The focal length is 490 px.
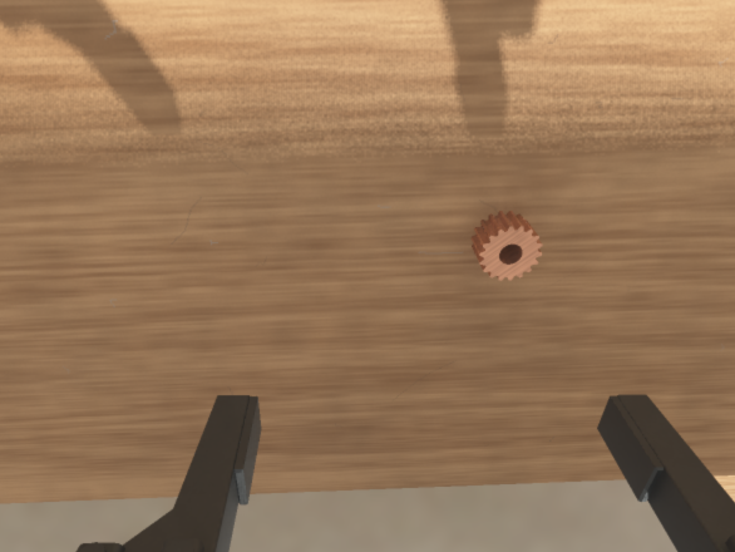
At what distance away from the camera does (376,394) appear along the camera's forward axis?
22.8 centimetres

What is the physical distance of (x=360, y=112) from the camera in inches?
6.28

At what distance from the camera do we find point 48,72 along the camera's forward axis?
148 millimetres

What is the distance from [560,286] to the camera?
0.20 m

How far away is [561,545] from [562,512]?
35 millimetres

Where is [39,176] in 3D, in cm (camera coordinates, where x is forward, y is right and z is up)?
(16.5, -11.2, 3.4)

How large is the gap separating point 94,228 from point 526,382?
192mm

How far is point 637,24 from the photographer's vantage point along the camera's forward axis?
15.0 centimetres

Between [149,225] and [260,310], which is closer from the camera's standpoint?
[149,225]

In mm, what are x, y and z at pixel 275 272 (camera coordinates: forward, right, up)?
(190, -36, 1)

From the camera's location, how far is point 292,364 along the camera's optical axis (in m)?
0.22

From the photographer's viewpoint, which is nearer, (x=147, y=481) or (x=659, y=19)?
(x=659, y=19)

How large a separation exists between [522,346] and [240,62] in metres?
0.16

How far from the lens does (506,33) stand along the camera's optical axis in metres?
0.15

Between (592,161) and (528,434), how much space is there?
0.14 m

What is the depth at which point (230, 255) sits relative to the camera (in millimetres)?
185

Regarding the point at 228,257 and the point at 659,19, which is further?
the point at 228,257
